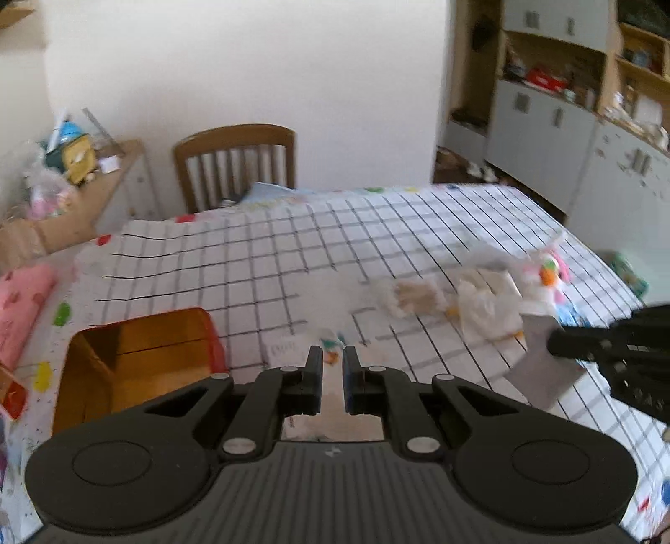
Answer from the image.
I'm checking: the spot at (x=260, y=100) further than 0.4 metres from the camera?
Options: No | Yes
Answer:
Yes
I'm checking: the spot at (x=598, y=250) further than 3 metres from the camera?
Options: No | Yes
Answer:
No
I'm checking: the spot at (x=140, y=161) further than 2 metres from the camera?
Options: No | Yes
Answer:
No
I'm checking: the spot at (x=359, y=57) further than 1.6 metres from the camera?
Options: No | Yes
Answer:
No
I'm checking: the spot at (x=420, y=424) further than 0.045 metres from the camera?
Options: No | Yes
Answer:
Yes
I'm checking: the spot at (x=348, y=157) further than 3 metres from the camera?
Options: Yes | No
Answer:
No
